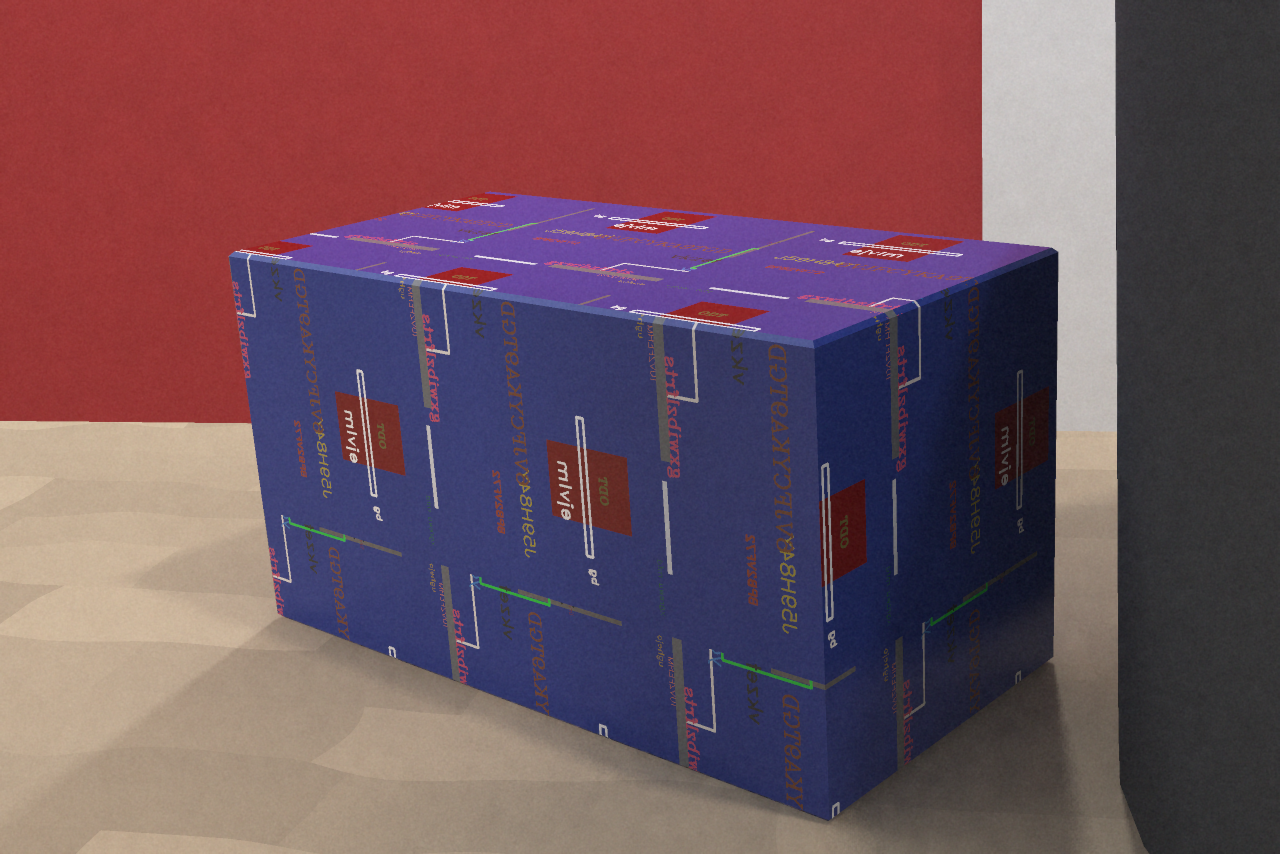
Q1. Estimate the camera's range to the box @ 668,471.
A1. Somewhere near 24.7 cm.

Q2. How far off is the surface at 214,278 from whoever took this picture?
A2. The camera is 275.1 cm from the surface at 214,278.

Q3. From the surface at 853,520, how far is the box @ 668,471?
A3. They're about 2.8 cm apart.

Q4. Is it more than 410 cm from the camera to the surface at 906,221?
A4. No

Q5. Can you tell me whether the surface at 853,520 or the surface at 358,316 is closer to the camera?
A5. The surface at 853,520.

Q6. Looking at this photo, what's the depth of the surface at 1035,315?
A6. The camera is 26.6 cm from the surface at 1035,315.

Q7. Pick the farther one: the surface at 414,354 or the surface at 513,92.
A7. I'd go with the surface at 513,92.

